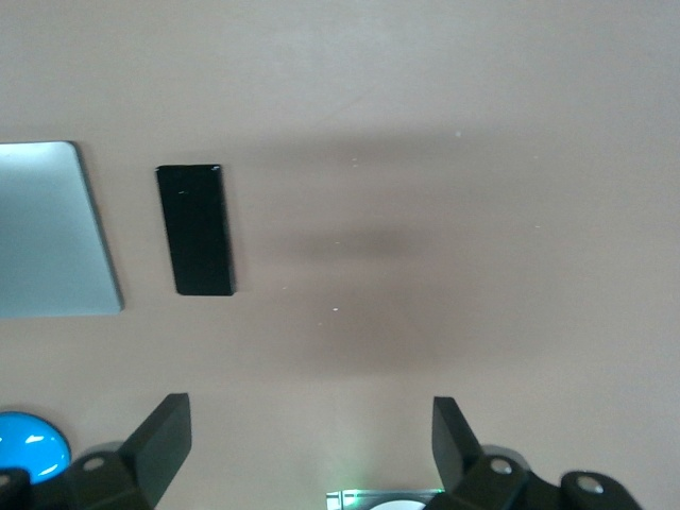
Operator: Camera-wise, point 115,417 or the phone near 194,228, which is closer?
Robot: phone near 194,228
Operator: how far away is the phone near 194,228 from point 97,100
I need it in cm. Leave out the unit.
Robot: 16.3
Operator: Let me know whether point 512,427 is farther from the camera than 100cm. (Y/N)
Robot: N.
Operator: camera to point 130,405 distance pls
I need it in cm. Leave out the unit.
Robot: 58.0
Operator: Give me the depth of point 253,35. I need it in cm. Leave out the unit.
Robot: 39.9
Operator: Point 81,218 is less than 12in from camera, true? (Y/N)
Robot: N.
